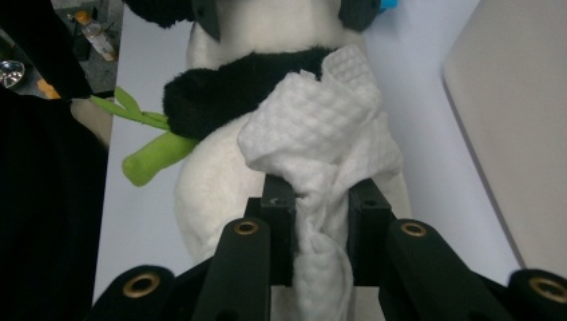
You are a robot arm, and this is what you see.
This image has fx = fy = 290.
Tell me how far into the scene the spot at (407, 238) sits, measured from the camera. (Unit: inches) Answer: about 2.6 in
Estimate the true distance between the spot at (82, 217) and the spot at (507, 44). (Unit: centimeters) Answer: about 41.2 cm
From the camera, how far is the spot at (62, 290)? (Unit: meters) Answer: about 0.289 m
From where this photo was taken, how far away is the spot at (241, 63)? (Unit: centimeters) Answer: about 12.6 cm
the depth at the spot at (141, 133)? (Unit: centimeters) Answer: about 26.2 cm
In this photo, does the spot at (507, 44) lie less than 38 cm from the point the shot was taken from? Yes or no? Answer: yes
